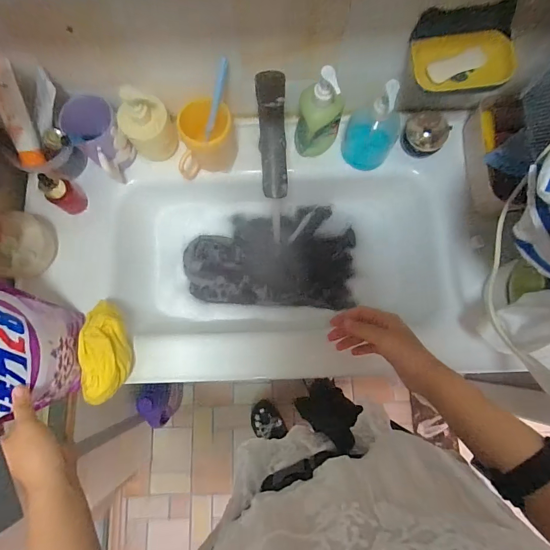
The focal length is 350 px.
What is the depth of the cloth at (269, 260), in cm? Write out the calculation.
Endpoints: (182, 256), (353, 258)
Real size ≈ 34.1 cm
Size in pixels = √((353 - 182)² + (258 - 256)²) = 171 px
Distance from the camera = focal length · real size / size in pixels = 350 · 34.1 / 171 = 69.8 cm
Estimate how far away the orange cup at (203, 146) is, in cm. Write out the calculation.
Endpoints: (192, 100), (192, 180)
Real size ≈ 14.1 cm
Size in pixels = 180 - 100 = 80 px
Distance from the camera = focal length · real size / size in pixels = 350 · 14.1 / 80 = 61.7 cm
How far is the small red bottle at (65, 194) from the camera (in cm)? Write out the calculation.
Endpoints: (37, 176), (87, 207)
Real size ≈ 10.1 cm
Size in pixels = √((87 - 37)² + (207 - 176)²) = 59 px
Distance from the camera = focal length · real size / size in pixels = 350 · 10.1 / 59 = 59.9 cm
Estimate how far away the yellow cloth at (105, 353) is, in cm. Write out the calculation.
Endpoints: (100, 301), (110, 399)
Real size ≈ 15.3 cm
Size in pixels = √((110 - 100)² + (399 - 301)²) = 99 px
Distance from the camera = focal length · real size / size in pixels = 350 · 15.3 / 99 = 54.1 cm
